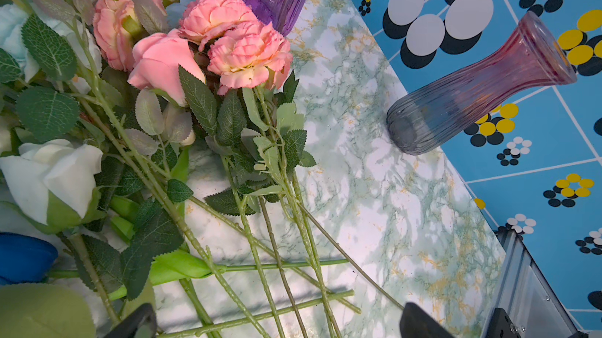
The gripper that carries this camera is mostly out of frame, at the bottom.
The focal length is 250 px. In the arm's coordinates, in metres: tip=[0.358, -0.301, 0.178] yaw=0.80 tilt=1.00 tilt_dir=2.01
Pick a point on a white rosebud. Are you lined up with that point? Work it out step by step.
White rosebud: at (56, 167)
Spot straight below the gripper: (187, 307)
Offset right in the picture ≈ -0.106 m
Offset up in the picture ≈ 0.078 m
Picture right, in the arm's axes = (cos(yaw), sin(yaw)) = (cos(0.80), sin(0.80)) = (0.697, 0.717)
Picture up, in the arm's axes = (-sin(yaw), cos(yaw)) = (-0.717, 0.697)
Move = offset right * picture right + offset up * picture up = -0.106 * (0.697, 0.717) + 0.078 * (-0.717, 0.697) = (-0.130, -0.022) m
Target = tip + move = (0.358, -0.301) + (-0.130, -0.022) = (0.228, -0.323) m
Length of the move = sqrt((-0.130)^2 + (-0.022)^2) = 0.132 m
Lined up (within 0.02 m)? 0.132 >= 0.02, so no
